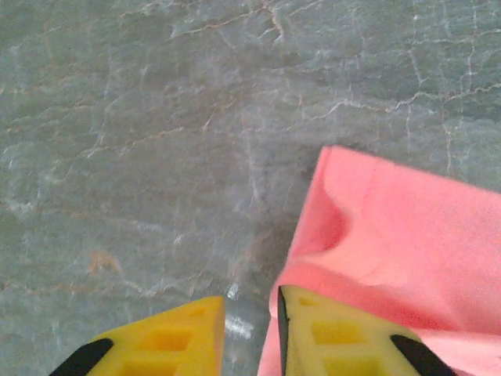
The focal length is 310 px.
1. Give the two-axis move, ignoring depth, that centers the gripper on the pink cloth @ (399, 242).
The offset is 0.056 metres right and 0.004 metres up.
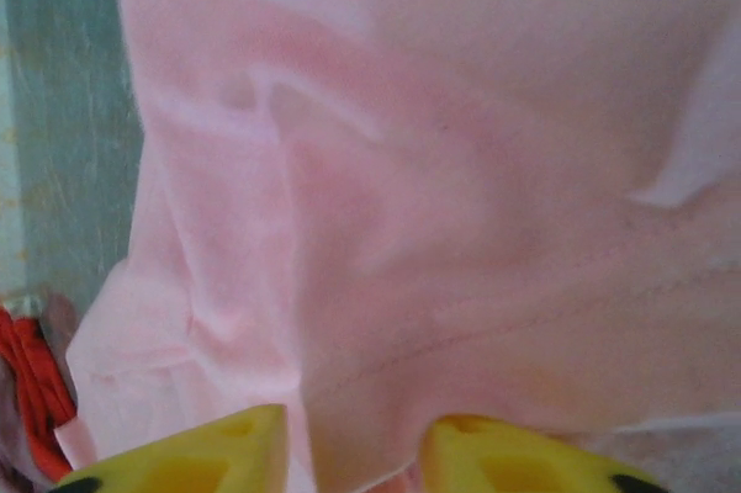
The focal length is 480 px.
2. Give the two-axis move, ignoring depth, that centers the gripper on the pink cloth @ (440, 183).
The offset is 0.016 metres right and 0.044 metres up.
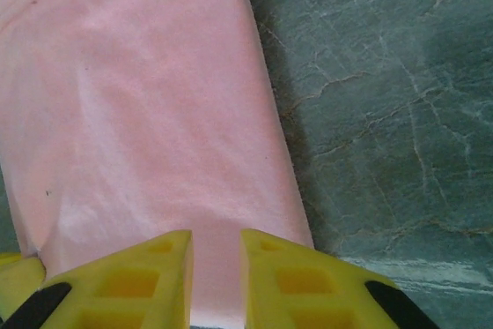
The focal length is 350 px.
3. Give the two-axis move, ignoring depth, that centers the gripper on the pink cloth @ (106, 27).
The offset is 0.052 metres left and 0.038 metres up.
